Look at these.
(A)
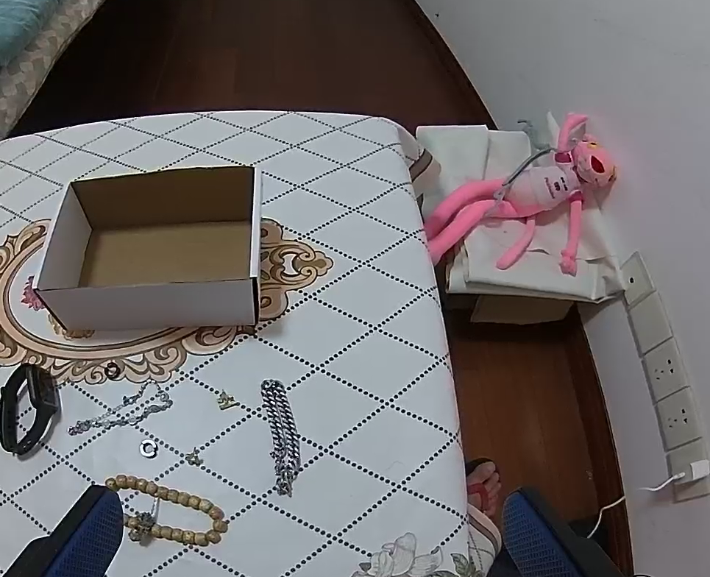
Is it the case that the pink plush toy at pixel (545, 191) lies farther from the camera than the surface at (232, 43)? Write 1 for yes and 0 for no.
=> 0
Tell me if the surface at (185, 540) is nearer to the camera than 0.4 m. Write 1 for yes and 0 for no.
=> 1
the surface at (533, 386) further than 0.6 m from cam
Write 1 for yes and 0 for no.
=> 1
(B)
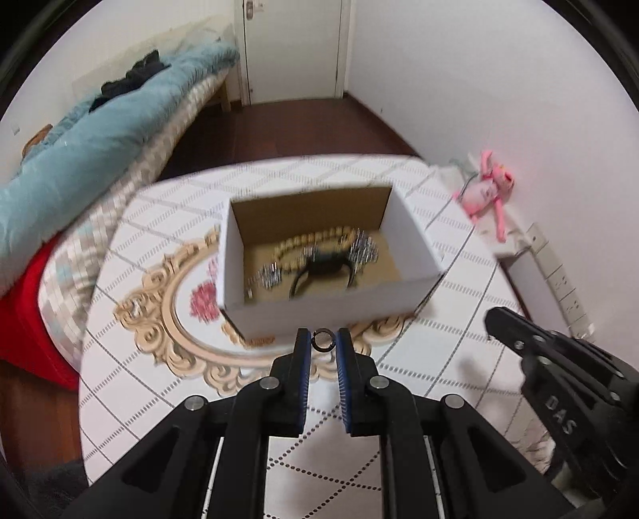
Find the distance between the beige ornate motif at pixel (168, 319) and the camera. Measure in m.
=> 0.216
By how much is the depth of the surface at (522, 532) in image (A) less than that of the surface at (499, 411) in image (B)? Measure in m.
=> 0.078
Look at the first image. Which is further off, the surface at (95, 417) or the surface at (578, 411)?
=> surface at (578, 411)
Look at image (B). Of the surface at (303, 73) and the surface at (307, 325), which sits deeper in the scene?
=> surface at (303, 73)
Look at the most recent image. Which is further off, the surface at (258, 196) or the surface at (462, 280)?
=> surface at (462, 280)
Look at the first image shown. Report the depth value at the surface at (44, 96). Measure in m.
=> 1.167
